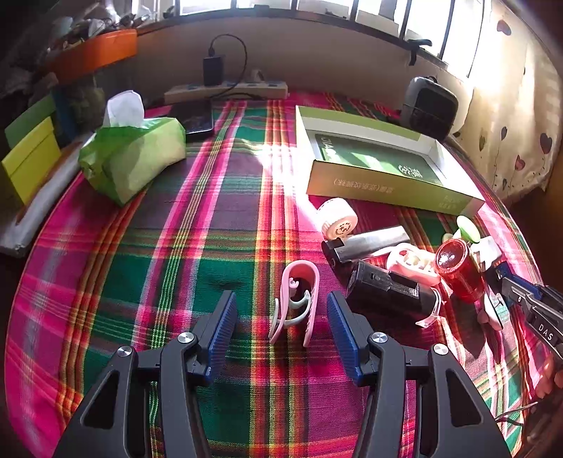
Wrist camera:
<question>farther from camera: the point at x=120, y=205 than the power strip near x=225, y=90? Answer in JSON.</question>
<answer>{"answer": false}</answer>
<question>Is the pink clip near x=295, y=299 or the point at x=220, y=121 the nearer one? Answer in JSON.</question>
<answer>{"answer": "pink clip near x=295, y=299"}</answer>
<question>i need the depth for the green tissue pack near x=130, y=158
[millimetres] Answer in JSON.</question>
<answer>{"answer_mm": 147}</answer>
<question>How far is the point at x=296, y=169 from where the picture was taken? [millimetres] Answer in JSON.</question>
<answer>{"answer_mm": 208}</answer>
